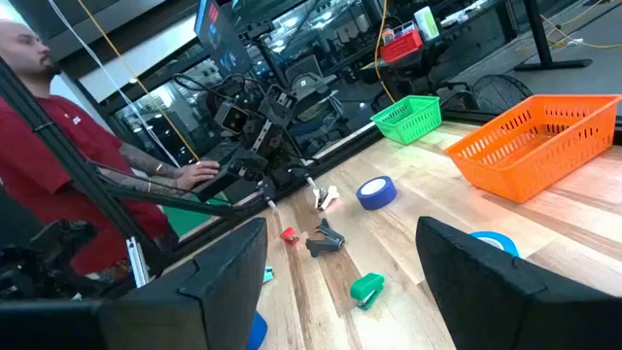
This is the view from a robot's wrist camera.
* **fingertip-to-blue tape roll located at (376,193) distance (cm):** 39
